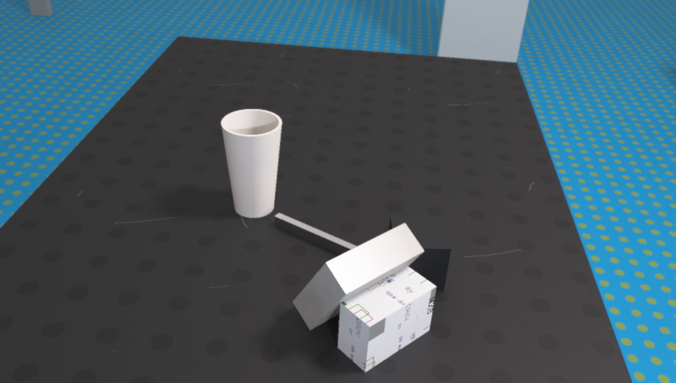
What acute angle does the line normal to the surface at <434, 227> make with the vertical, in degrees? About 0 degrees.
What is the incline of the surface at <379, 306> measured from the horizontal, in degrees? About 0 degrees.
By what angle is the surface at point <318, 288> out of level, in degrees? About 90 degrees.
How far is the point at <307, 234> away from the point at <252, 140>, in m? About 0.122 m.
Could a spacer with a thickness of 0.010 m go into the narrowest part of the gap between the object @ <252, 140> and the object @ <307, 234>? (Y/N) Y.
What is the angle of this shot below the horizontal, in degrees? About 33 degrees.
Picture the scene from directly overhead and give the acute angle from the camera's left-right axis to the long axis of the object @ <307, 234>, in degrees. About 33 degrees.
